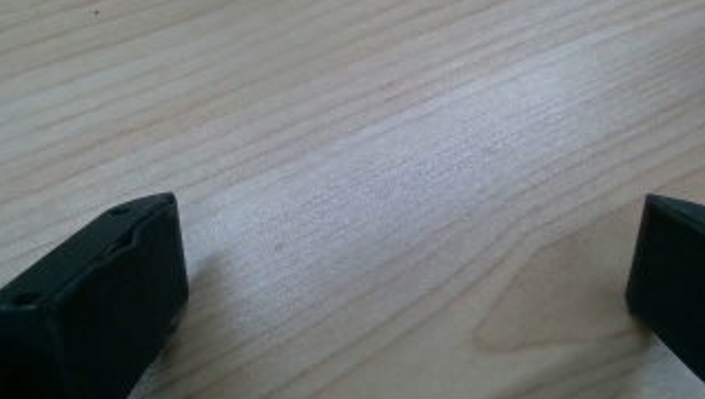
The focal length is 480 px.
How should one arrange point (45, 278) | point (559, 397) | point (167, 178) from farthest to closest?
point (167, 178), point (559, 397), point (45, 278)

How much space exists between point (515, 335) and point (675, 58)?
8.9 cm

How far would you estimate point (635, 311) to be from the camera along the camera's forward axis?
0.316 feet

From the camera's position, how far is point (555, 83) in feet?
0.401

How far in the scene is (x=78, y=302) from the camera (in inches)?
2.43

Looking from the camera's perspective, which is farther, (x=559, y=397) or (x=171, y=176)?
(x=171, y=176)

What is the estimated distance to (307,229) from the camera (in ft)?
0.346

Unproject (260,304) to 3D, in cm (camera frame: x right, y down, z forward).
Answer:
(-1.9, 2.1, 9.9)

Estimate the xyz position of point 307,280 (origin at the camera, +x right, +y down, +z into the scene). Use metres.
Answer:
(-0.009, 0.017, 0.101)

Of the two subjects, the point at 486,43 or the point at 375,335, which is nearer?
the point at 375,335

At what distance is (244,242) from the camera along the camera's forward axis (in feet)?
0.342

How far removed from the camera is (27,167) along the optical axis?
0.113 meters

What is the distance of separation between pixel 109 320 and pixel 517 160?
0.089 metres

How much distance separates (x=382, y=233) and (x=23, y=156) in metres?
0.087

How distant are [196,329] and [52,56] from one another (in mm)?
86

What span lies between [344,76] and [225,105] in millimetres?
31

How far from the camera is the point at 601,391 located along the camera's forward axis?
91mm

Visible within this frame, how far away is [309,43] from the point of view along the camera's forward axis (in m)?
0.128

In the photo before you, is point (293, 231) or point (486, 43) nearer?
point (293, 231)

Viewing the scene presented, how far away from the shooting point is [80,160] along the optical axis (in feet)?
0.372

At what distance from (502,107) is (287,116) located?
5.4 centimetres

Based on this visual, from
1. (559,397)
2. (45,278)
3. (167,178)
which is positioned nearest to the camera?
(45,278)

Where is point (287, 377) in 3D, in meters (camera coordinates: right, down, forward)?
(-0.012, 0.034, 0.093)
